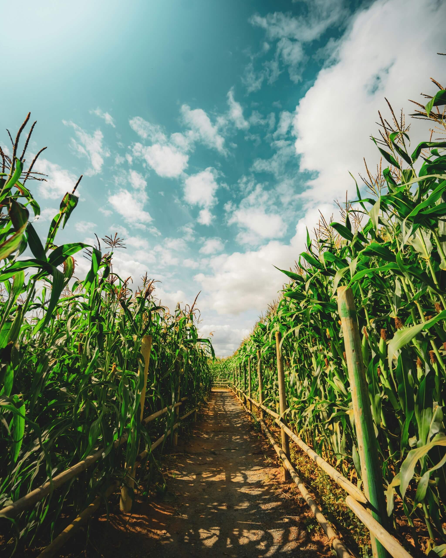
Could you figure out which of the wooden stake at x=132, y=469 and the green corn leaf at x=425, y=407 is farther away?
the wooden stake
Could you check if the point at x=0, y=196 is closer to the camera than 300 centimeters? Yes or no?
yes
